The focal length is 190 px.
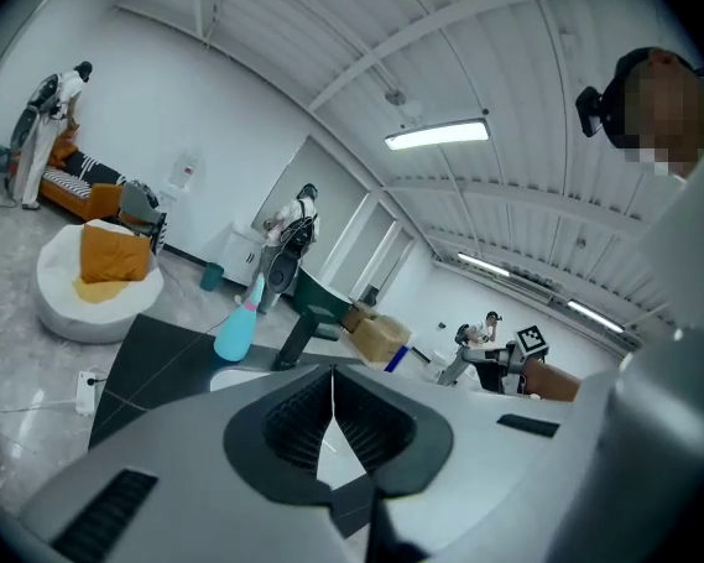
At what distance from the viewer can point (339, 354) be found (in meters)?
2.608

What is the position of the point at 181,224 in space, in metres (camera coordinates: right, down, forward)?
(-2.399, -0.786, 1.959)

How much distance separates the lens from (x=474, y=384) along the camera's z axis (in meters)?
3.693

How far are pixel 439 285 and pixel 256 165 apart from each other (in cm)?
538.9

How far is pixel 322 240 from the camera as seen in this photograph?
3.539 meters

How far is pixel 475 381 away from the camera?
368.0 centimetres

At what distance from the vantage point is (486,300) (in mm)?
4451

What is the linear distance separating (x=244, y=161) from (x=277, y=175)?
55.6cm

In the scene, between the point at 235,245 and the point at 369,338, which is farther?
the point at 369,338

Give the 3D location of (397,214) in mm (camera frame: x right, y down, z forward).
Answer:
(1097, -1568, 4223)

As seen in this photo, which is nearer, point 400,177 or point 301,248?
point 301,248

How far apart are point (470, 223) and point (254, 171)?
3630 mm

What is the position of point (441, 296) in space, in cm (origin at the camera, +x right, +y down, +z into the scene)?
(259.9, 44.8, 524.8)

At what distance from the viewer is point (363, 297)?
484.9 cm

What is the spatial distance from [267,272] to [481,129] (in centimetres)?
262.2

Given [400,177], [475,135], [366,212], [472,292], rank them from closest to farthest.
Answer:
[475,135] < [400,177] < [366,212] < [472,292]

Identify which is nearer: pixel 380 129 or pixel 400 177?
pixel 380 129

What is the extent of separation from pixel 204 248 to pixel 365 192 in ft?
10.428

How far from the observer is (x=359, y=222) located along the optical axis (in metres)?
3.711

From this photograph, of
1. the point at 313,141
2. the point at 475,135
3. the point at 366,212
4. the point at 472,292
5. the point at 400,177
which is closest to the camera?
the point at 475,135

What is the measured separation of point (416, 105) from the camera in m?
1.315

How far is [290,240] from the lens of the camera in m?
2.070

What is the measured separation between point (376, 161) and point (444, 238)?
2439 millimetres
